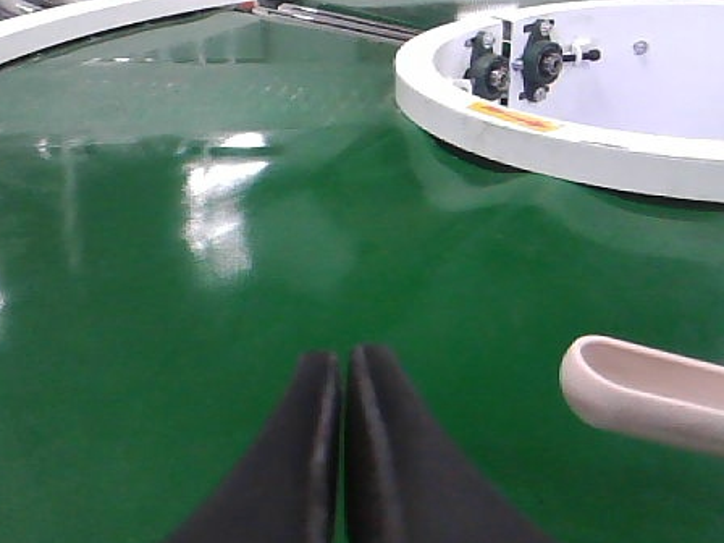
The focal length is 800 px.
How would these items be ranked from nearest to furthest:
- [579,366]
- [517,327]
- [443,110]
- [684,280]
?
[579,366]
[517,327]
[684,280]
[443,110]

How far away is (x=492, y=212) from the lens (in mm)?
560

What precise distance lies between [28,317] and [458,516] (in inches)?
16.53

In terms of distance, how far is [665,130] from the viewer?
1.095 metres

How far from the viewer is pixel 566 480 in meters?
0.336

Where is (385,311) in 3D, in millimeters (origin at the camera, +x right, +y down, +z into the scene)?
(13, 22, 450)

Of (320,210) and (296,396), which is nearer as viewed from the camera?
(296,396)

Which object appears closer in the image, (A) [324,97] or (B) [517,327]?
(B) [517,327]

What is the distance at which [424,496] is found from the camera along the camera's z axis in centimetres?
8.0

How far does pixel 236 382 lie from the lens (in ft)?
1.300

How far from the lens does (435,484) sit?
8.3 centimetres

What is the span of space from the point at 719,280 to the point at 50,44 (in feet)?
2.929

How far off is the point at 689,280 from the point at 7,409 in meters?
0.373

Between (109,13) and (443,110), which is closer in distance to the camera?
(443,110)

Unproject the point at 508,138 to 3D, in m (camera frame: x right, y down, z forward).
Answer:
(0.112, -0.103, 0.612)

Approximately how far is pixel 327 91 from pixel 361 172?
9.35 inches

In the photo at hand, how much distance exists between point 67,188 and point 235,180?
130mm

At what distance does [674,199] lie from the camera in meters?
0.569

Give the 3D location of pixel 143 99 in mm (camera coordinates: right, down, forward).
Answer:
(-232, -181, 827)

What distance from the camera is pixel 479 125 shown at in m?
0.630

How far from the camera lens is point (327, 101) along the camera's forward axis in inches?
31.71

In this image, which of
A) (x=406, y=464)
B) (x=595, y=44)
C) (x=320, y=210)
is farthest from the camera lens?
(x=595, y=44)

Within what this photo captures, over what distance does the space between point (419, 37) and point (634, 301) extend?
51.8 cm
